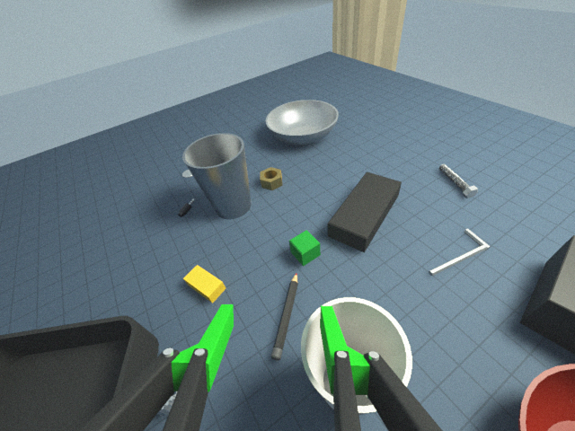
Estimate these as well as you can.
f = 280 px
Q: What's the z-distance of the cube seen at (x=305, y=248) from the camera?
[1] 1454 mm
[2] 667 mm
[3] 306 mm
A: 3
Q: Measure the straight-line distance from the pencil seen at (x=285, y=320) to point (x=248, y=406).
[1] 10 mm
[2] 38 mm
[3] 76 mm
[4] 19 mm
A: 3
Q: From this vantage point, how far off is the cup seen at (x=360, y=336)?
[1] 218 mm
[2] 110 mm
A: 1
